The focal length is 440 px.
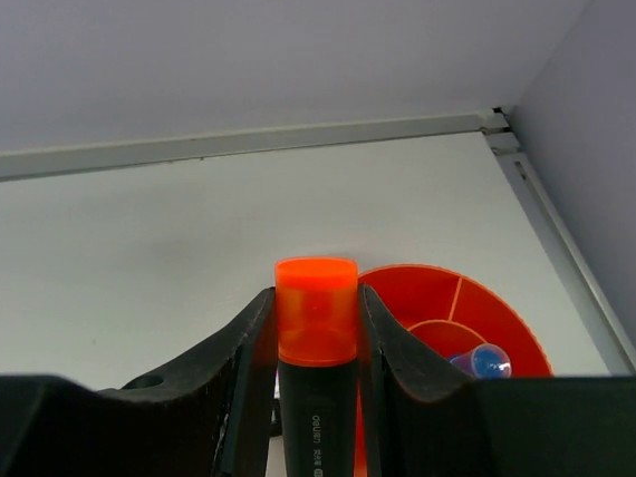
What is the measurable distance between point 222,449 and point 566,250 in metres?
0.441

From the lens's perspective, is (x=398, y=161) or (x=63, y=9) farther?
(x=398, y=161)

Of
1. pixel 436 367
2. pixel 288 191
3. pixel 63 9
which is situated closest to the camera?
pixel 436 367

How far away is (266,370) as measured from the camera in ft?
0.338

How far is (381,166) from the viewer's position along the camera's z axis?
417mm

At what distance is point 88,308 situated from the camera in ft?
1.029

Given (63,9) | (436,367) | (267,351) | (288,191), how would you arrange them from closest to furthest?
(436,367), (267,351), (63,9), (288,191)

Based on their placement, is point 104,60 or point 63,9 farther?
point 104,60

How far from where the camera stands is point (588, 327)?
0.375 meters

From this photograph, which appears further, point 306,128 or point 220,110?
point 306,128

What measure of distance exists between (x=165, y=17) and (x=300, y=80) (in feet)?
0.402

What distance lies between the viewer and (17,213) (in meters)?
0.343

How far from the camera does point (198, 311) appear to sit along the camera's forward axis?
12.72 inches

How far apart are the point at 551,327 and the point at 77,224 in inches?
15.31

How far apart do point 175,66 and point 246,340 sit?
0.311 m

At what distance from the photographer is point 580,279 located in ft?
1.340

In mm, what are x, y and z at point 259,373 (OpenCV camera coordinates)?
(-13, 29, 95)

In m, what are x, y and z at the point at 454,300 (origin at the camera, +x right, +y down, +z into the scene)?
(0.084, 0.038, 0.268)

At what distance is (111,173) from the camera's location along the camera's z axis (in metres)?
0.374

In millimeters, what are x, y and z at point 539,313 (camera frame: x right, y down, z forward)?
(186, 63, 361)

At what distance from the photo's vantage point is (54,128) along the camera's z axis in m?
0.368

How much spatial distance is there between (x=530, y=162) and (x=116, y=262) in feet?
1.396

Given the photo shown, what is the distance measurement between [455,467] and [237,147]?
0.397 m
